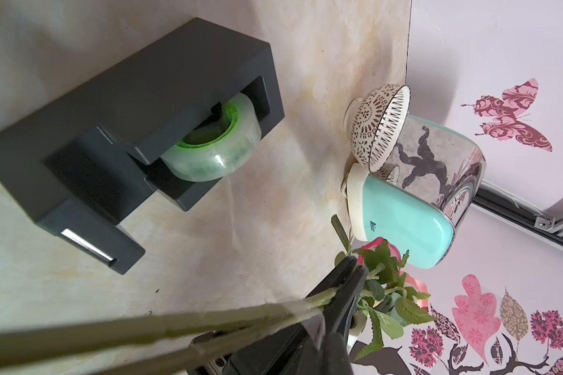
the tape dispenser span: 0.112 metres
